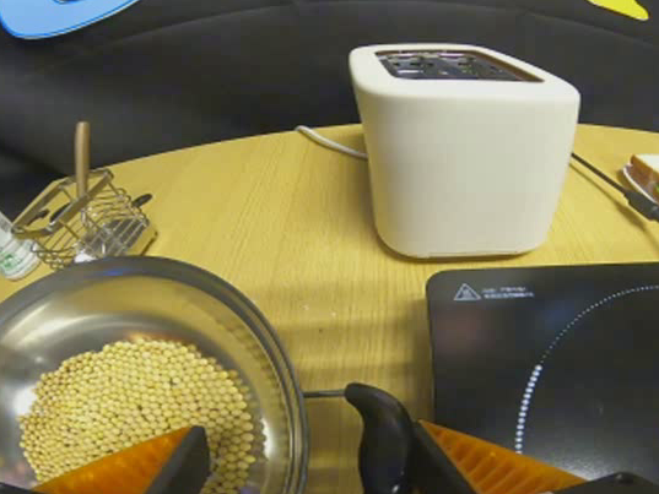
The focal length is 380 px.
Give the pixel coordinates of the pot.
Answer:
(115, 391)

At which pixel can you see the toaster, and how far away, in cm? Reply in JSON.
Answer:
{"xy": [465, 152], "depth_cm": 18.9}

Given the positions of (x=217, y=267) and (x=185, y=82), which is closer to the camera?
(x=217, y=267)

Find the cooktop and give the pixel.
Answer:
(617,378)

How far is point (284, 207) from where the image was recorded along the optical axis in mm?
359

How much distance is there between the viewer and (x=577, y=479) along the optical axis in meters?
0.067

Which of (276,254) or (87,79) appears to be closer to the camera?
(276,254)

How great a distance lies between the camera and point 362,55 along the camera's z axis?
24.5cm

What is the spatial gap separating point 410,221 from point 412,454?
164 mm

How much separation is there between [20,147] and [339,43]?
26.58 inches

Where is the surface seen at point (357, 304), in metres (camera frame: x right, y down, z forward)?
(0.019, 0.044, 0.250)

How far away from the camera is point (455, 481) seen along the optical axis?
0.083 meters

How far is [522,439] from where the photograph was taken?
0.384 ft

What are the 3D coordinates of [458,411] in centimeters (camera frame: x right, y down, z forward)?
(5.6, 7.5, 13.4)

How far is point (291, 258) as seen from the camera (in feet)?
0.980

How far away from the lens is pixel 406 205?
230 mm

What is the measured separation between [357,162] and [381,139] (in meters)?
0.213

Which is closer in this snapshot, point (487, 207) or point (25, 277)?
point (487, 207)

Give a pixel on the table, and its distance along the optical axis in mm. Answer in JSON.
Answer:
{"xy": [300, 232], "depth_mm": 323}

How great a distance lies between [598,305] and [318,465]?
182 mm

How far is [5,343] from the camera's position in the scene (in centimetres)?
17.1
